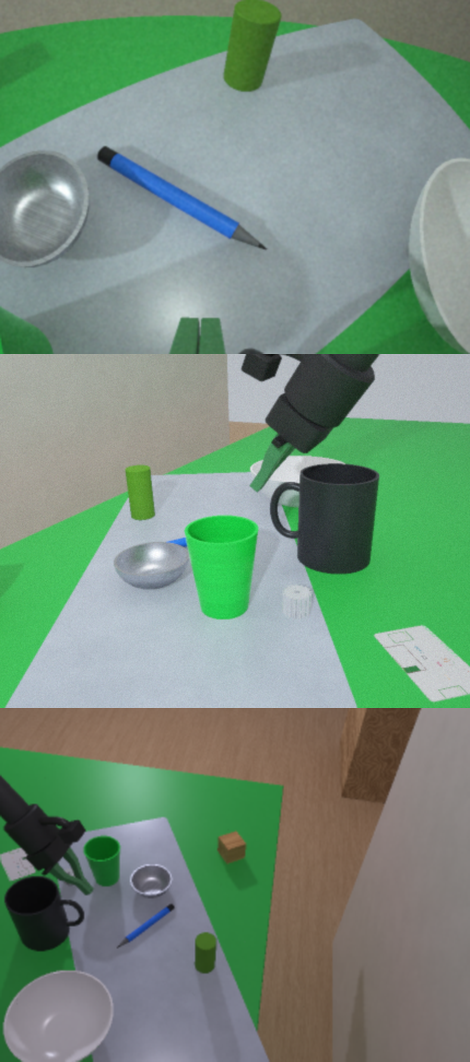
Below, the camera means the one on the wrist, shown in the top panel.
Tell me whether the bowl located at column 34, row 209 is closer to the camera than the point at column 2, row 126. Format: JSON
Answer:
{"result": true}
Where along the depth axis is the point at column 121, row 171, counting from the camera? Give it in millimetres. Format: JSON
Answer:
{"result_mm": 231}
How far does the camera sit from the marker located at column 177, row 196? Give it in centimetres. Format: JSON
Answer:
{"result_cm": 22.5}
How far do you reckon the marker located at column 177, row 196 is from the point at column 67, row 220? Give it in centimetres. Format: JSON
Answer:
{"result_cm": 8.1}
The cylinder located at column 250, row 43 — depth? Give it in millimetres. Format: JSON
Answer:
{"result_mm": 250}
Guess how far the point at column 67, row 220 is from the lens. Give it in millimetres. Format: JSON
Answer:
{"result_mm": 212}
